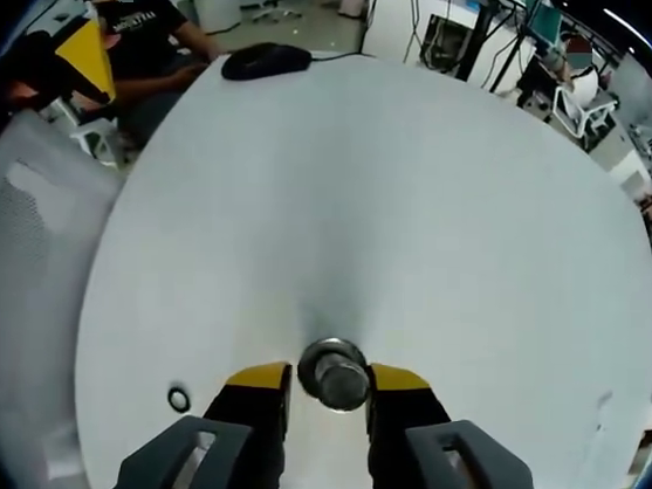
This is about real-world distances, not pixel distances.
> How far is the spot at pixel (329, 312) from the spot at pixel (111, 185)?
23.8 centimeters
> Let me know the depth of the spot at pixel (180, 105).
22.4 centimeters
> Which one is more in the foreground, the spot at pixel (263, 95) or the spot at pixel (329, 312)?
the spot at pixel (329, 312)
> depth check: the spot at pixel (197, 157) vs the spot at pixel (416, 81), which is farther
the spot at pixel (416, 81)
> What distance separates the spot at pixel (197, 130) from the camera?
20.4 centimeters
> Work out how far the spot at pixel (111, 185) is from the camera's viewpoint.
17.2 centimeters
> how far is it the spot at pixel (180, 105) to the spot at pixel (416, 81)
28.8 centimeters
